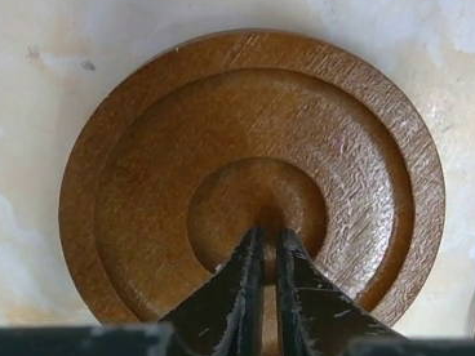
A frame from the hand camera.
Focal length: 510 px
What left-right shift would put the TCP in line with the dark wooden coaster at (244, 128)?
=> left 0.7 cm
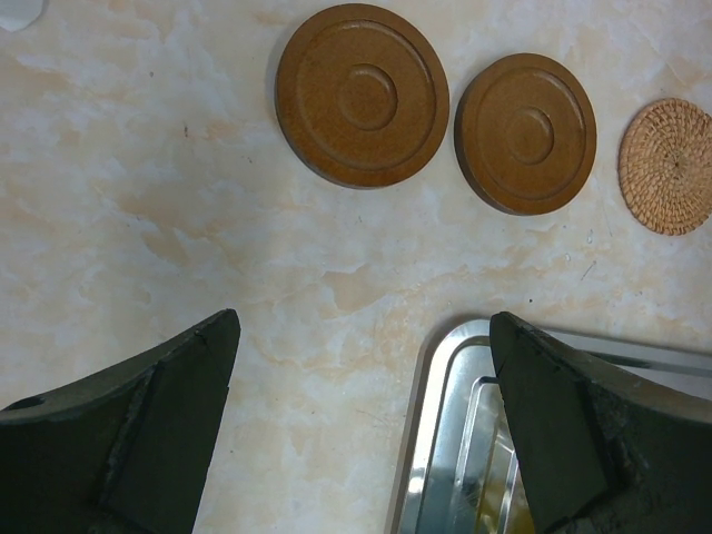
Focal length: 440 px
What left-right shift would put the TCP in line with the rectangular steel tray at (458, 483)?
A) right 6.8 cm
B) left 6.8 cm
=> A
